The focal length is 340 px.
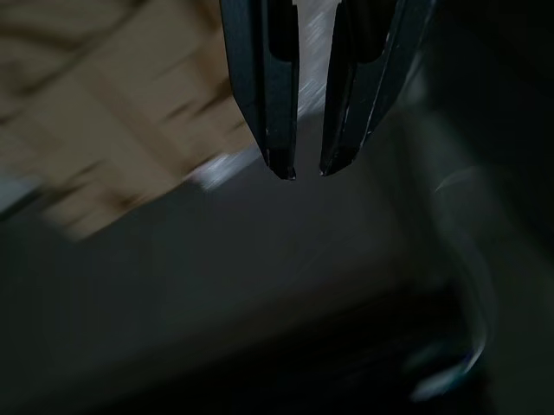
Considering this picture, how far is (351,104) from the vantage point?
77mm

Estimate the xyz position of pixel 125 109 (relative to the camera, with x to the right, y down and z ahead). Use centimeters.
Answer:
(-13.6, -9.6, 31.0)

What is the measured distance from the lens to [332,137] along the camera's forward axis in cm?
9.2

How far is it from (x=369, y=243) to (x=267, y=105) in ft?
1.27

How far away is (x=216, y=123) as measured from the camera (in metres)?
0.32

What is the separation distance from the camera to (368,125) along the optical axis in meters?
0.08

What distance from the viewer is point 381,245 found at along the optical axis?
0.43 m

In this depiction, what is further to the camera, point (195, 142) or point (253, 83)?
point (195, 142)

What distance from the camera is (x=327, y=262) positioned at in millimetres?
455

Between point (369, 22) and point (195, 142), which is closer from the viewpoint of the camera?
point (369, 22)

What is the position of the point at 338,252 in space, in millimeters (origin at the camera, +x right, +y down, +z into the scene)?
(84, 49, 453)

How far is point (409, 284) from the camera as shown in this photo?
0.40m

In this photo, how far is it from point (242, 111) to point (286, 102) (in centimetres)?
1.1

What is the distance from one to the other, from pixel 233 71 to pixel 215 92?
24.6 cm

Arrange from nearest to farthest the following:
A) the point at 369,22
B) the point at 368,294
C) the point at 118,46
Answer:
the point at 369,22 → the point at 118,46 → the point at 368,294

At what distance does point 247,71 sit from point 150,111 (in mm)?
271

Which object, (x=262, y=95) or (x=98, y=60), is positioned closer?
(x=262, y=95)

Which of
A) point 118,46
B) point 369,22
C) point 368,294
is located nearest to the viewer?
point 369,22

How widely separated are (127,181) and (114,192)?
0.02m

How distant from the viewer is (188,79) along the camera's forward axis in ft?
0.95

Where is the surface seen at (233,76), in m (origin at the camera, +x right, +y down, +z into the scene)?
(-0.009, -0.029, 0.073)

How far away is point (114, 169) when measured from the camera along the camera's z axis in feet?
1.18
